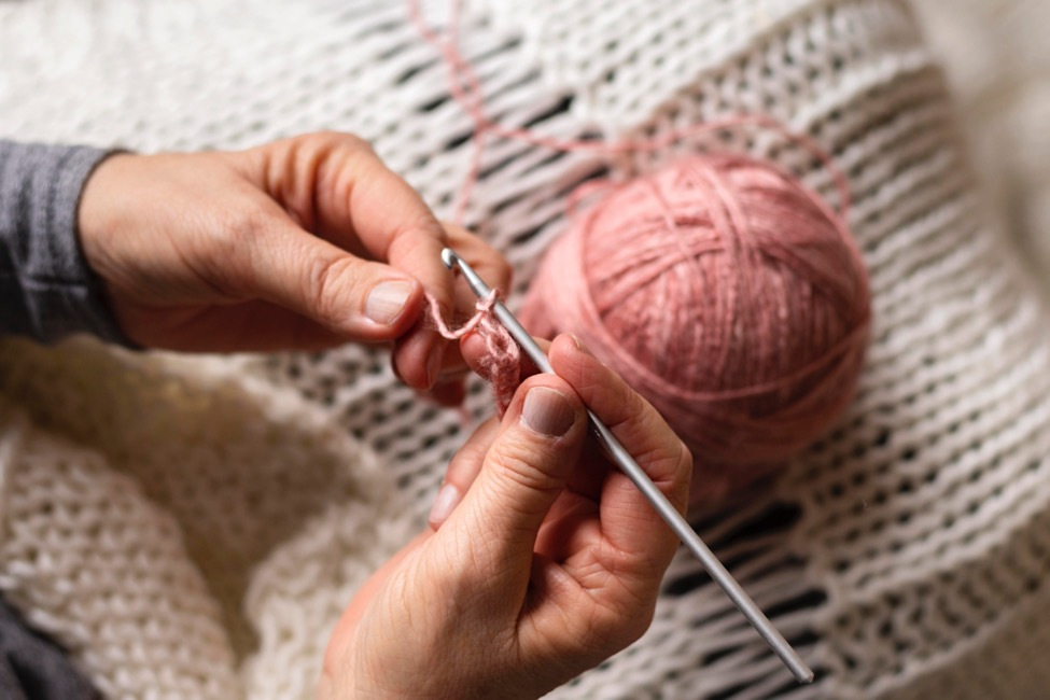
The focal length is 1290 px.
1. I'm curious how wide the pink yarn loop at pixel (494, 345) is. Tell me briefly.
Approximately 1.1 centimetres.
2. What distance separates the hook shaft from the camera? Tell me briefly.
I'd say 30.7 centimetres.
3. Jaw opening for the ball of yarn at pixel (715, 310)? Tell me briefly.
It measures about 9.5 centimetres.
